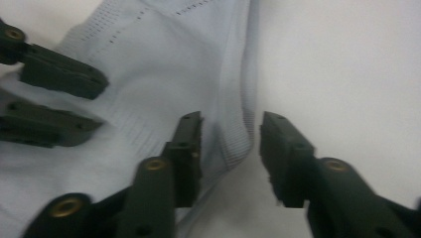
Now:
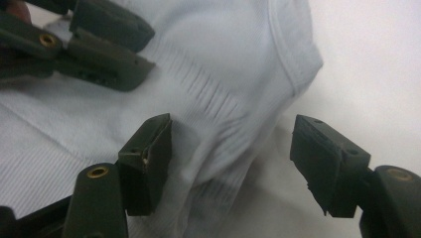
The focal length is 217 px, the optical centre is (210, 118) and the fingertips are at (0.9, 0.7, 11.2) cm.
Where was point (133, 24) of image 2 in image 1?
[85, 76]
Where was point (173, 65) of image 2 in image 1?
[126, 123]
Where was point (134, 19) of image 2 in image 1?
[87, 72]
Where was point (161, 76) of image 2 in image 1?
[113, 132]
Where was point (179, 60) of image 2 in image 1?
[133, 119]
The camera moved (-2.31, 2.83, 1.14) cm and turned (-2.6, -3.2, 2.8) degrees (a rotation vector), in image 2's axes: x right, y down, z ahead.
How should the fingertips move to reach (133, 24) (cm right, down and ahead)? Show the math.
Match in image 1: (85, 76)
Lens distortion: small
Without the rotation = (85, 76) rotated by (2.6, 3.2, -2.8) degrees = (98, 73)
Parallax in y = 73 - 24 = 49 px
Pixels from centre = 73 - 118 = -45 px
Depth = (focal length * move down - pixels from centre * move ahead) / parallax = (217 * 2.83 - (-45) * 1.14) / 49 = (614.11 - (-51.3)) / 49 = 665.41 / 49 = 13.6 cm
Right of the camera = (x - centre x) * depth / focal length = (133 - 210) * 13.6 / 217 = -4.8 cm
Down from the camera = (y - centre y) * depth / focal length = (24 - 118) * 13.6 / 217 = -5.9 cm
Offset = (right, down, depth) - fingertips = (-4.8, -5.9, 13.6) - (0.9, 0.7, 11.2) = (-5.7, -6.6, 2.4) cm
Would closing now pinch that exact spot? no
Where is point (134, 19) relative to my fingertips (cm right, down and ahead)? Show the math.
Match in image 1: (87, 72)
Lens distortion: small
Without the rotation = (87, 72) rotated by (2.6, 3.2, -2.8) degrees = (99, 69)
Parallax in y = 69 - 19 = 50 px
Pixels from centre = 69 - 118 = -49 px
Depth = (focal length * move down - pixels from centre * move ahead) / parallax = (217 * 2.83 - (-49) * 1.14) / 50 = (614.11 - (-55.86)) / 50 = 669.97 / 50 = 13.4 cm
Right of the camera = (x - centre x) * depth / focal length = (134 - 210) * 13.4 / 217 = -4.7 cm
Down from the camera = (y - centre y) * depth / focal length = (19 - 118) * 13.4 / 217 = -6.1 cm
Offset = (right, down, depth) - fingertips = (-4.7, -6.1, 13.4) - (0.9, 0.7, 11.2) = (-5.6, -6.8, 2.2) cm
Would closing now pinch that exact spot? no
